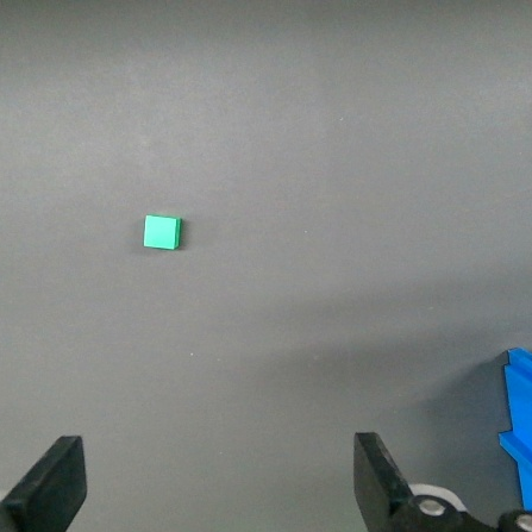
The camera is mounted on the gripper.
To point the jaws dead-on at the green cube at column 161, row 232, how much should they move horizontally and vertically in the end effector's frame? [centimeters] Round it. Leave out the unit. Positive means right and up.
(-9, 10)
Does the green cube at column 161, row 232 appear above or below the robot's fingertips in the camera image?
above
